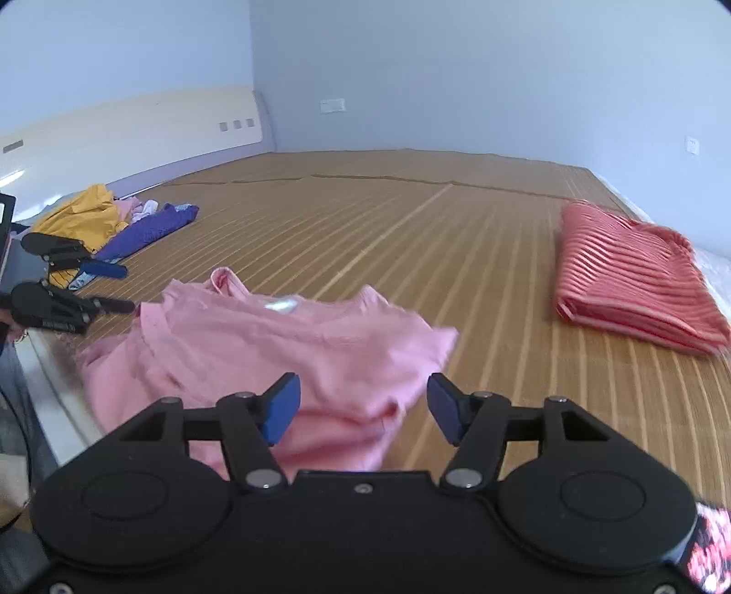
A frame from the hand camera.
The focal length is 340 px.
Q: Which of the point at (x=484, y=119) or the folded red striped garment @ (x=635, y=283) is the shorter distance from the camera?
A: folded red striped garment @ (x=635, y=283)
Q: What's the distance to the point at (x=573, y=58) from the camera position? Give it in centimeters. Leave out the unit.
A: 110.5
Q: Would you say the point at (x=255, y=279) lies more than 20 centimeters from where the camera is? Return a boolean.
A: True
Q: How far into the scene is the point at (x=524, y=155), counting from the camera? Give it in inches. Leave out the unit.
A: 58.2
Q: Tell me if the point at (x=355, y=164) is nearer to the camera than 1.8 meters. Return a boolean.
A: True
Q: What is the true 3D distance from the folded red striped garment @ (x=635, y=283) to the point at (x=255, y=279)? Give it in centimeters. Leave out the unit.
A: 42.7
